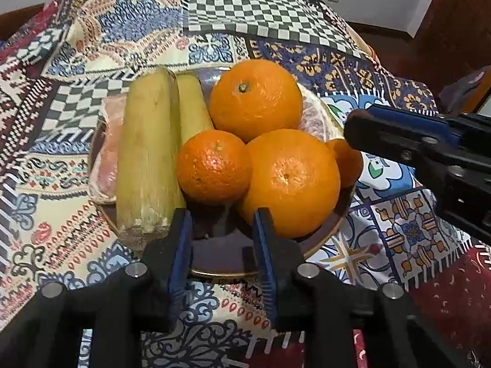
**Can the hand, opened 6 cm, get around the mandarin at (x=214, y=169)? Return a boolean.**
True

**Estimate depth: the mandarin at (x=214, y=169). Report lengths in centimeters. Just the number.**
12.8

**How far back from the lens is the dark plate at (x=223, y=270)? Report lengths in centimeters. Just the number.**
13.7

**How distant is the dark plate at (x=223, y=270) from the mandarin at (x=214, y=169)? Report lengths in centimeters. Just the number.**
5.5

